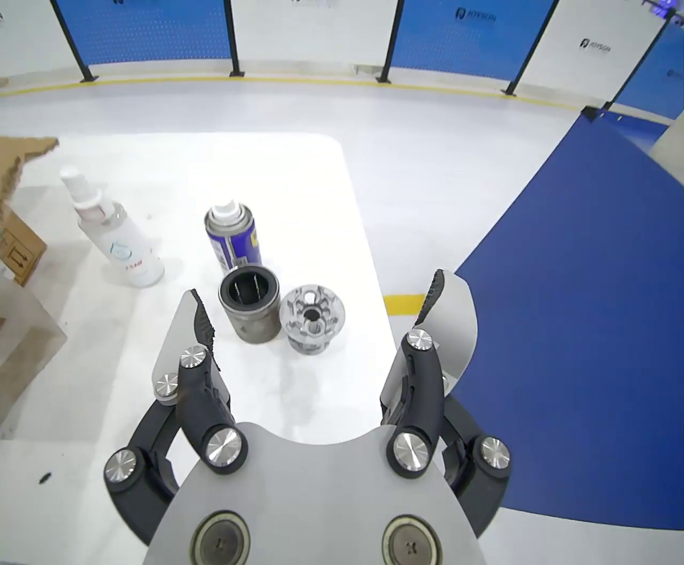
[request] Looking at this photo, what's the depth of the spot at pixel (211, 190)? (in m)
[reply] 0.39 m
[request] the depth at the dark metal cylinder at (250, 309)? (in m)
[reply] 0.21 m
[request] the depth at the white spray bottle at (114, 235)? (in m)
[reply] 0.23 m
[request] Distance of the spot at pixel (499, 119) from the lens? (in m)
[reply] 2.19 m
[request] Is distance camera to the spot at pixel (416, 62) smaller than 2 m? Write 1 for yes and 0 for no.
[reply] 0
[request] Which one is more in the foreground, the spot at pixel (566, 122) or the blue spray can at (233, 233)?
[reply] the blue spray can at (233, 233)
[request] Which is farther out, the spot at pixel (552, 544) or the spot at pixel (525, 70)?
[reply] the spot at pixel (525, 70)
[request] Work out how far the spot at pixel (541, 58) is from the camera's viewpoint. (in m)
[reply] 2.21 m
